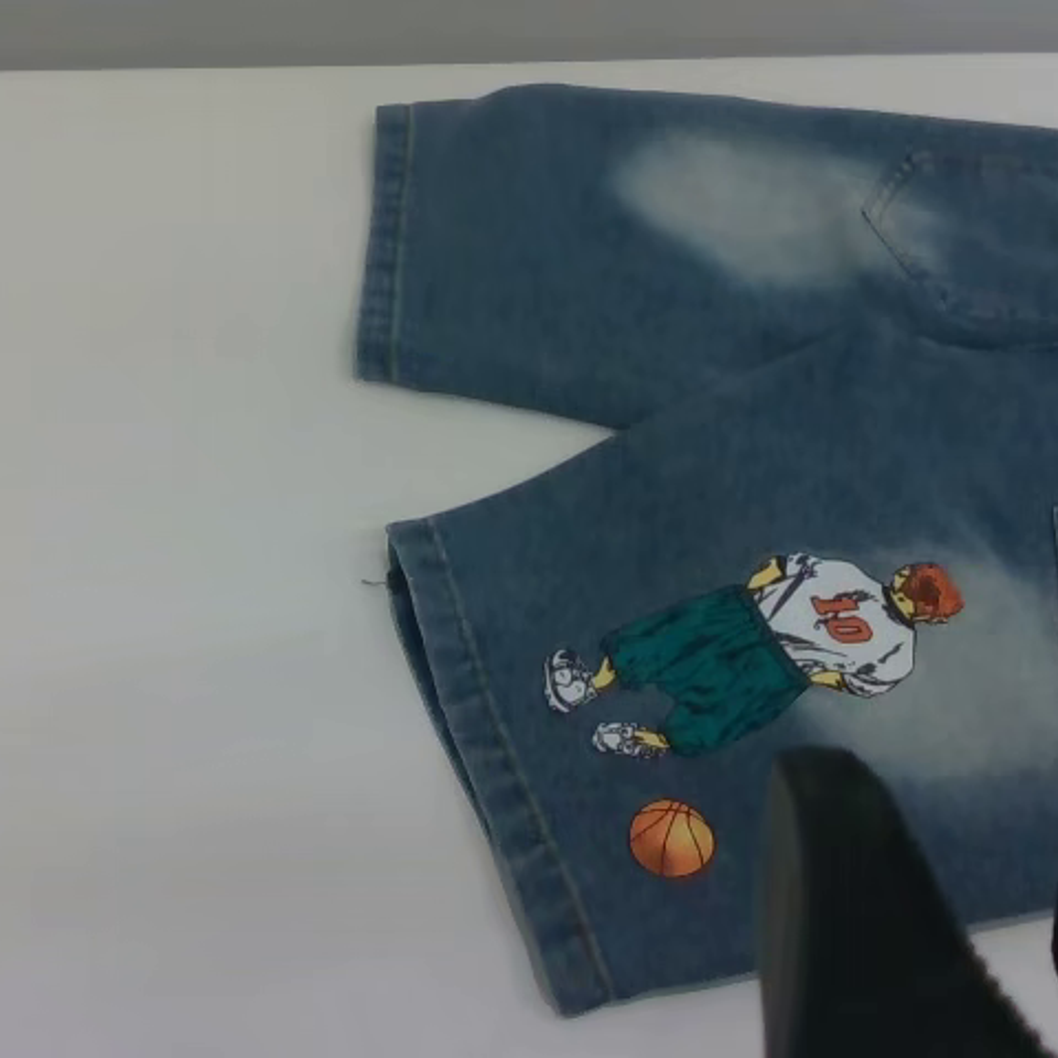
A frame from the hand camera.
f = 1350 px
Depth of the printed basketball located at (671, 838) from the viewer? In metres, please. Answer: 0.454 metres
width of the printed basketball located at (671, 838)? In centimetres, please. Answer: 2.7 centimetres
